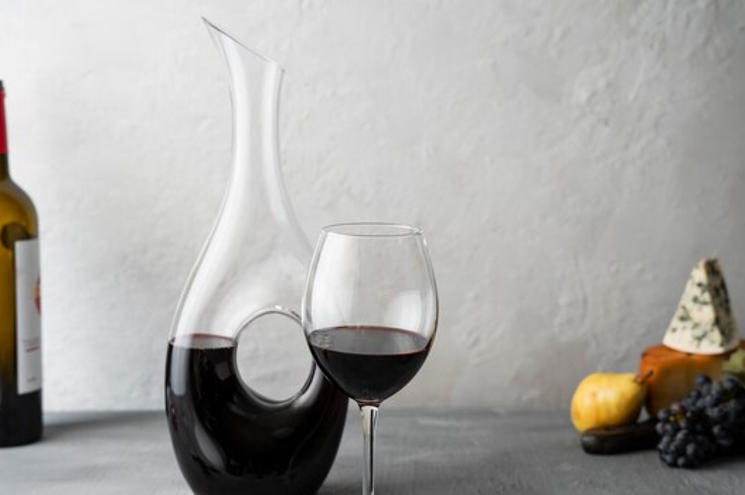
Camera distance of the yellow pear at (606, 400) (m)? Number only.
1.336
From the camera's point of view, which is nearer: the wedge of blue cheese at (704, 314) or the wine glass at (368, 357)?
wine glass
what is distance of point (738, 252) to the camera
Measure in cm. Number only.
145.0
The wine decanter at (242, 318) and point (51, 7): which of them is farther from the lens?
point (51, 7)
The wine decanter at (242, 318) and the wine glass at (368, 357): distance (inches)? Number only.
5.5
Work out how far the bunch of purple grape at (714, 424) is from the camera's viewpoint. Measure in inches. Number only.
50.6
